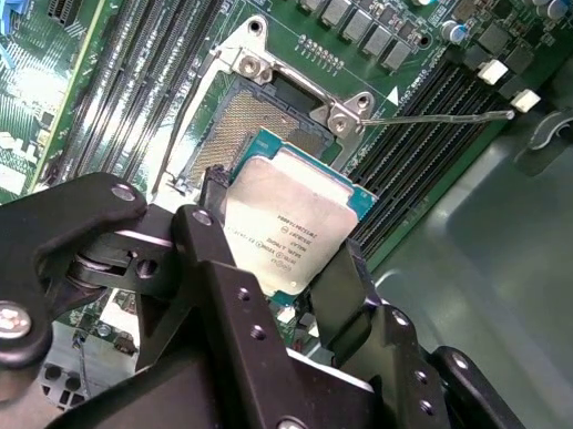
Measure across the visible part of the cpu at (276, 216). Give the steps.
Real span ≈ 4.2 cm
Edges: (229, 187), (334, 253)
Span in the image = sqrt((334 - 229)^2 + (253 - 187)^2) = 124 px
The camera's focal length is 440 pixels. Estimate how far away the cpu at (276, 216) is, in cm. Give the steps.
Distance from the camera = focal length * real span / span in the image = 440 * 4.2 / 124 = 14.9 cm
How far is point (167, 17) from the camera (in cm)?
17.1
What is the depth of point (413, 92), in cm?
18.8
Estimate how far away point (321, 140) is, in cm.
19.7
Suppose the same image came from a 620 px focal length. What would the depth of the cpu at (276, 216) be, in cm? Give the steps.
Distance from the camera = focal length * real span / span in the image = 620 * 4.2 / 124 = 21.0 cm
